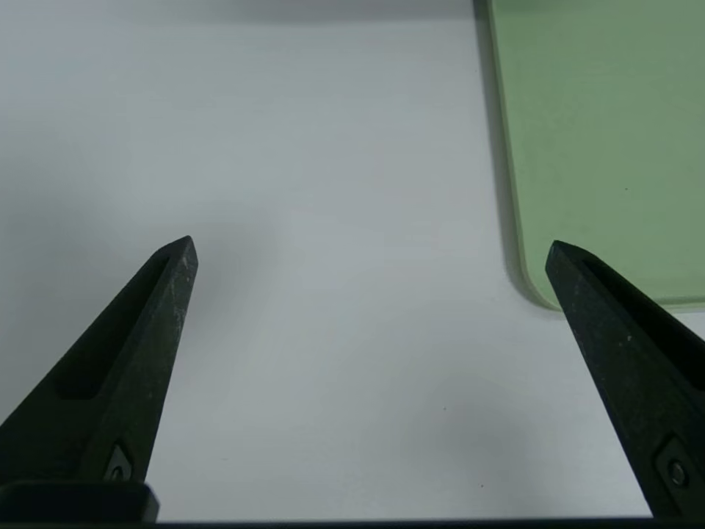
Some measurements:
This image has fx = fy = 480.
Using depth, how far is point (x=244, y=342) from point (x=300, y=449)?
75 millimetres

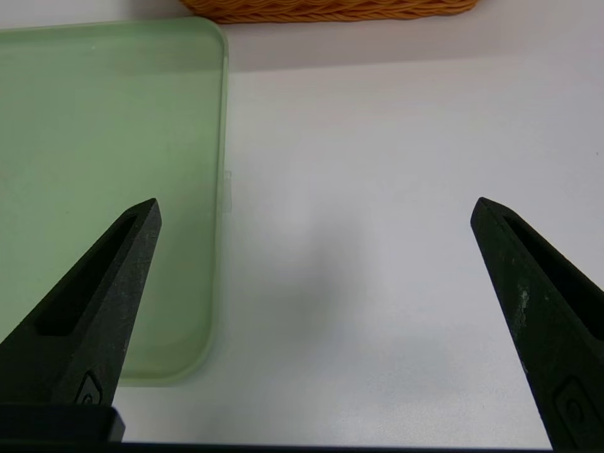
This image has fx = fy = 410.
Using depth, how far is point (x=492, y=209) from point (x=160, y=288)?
211 millimetres

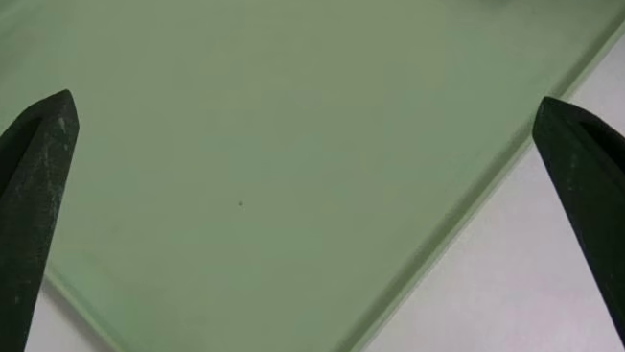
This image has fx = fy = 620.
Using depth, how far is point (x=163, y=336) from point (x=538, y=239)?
188 millimetres

